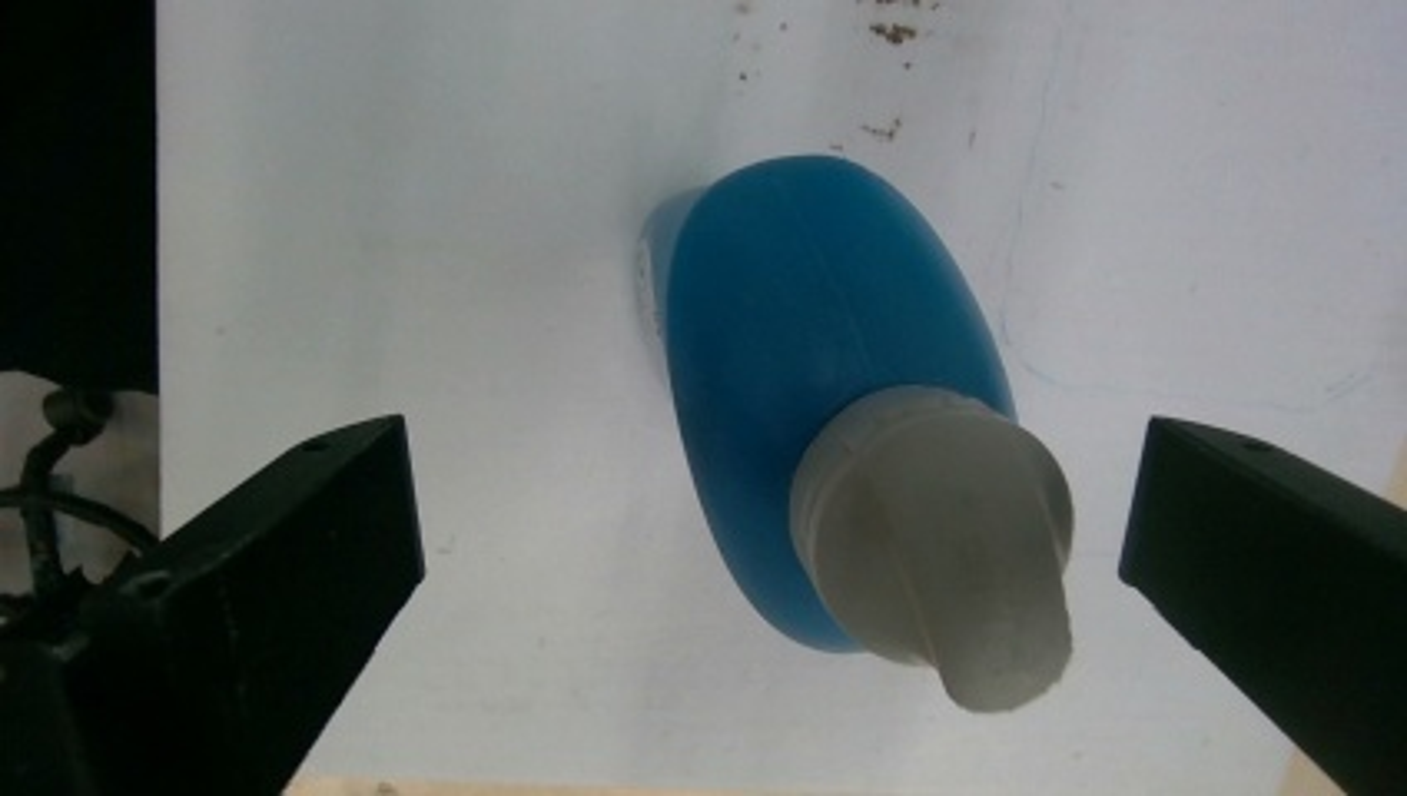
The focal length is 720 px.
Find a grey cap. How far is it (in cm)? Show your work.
Location: (940, 548)
Endpoints: (807, 456), (1065, 612)
Size in the image = √((1065 - 807)² + (612 - 456)²) = 301 px
True size ≈ 3.3 cm
Distance = focal length · true size / size in the image = 720 · 3.3 / 301 = 7.9 cm
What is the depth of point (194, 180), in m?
0.235
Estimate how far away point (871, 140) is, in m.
0.261
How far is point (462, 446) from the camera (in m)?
0.265
